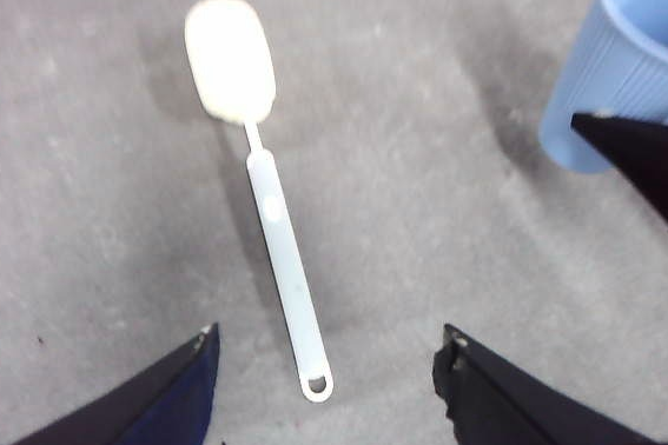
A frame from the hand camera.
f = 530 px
Prompt: If this photo were rotated 90 degrees counterclockwise, would the handle be above or below the blue ribbed cup? Return JSON.
Response: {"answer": "below"}

Prompt: If a person has spotted the handle, is looking rightward in the picture the right advice for finding the blue ribbed cup? Return JSON.
Response: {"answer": "yes"}

